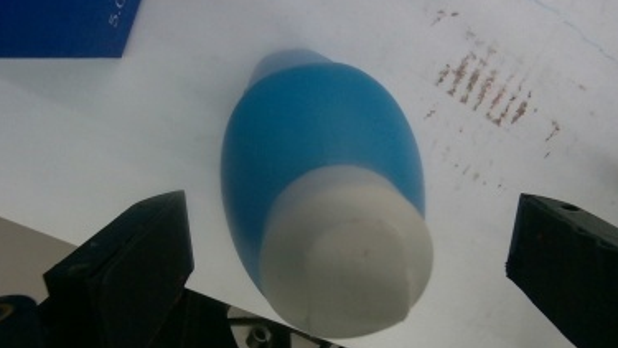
- More than 6 cm wide: is that true of the white cap?
- no
- Distance between the white cap at (345, 256) and the bottle at (323, 187) please
- 1.4 cm
